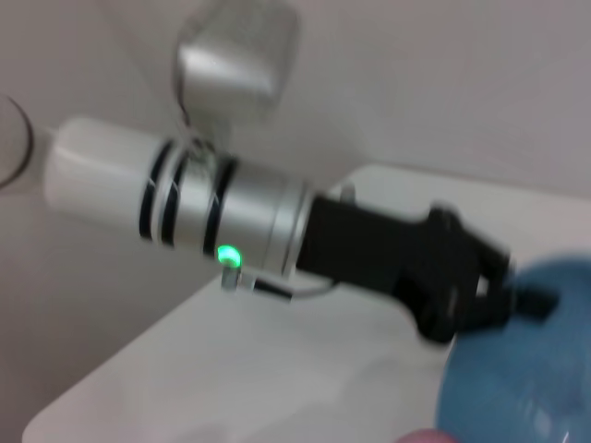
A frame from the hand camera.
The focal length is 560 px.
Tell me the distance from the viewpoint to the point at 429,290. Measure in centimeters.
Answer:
31.9 cm
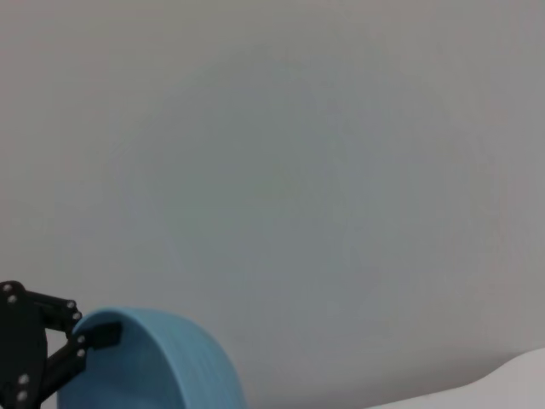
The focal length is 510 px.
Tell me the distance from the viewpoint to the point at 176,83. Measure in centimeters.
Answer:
42.8 cm
